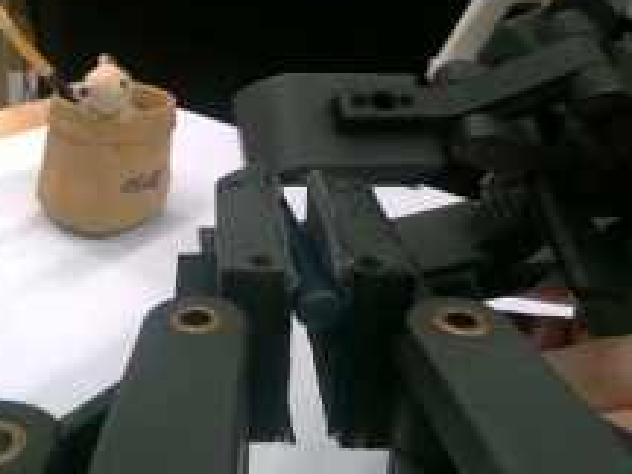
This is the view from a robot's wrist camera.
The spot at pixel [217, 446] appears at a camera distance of 2 inches.
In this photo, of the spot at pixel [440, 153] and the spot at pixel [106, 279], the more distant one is the spot at pixel [106, 279].
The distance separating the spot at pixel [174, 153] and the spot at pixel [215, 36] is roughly 29 inches.
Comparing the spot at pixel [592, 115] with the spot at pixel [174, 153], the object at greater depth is the spot at pixel [174, 153].
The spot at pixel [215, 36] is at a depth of 46 inches.
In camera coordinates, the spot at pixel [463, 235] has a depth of 8 inches.
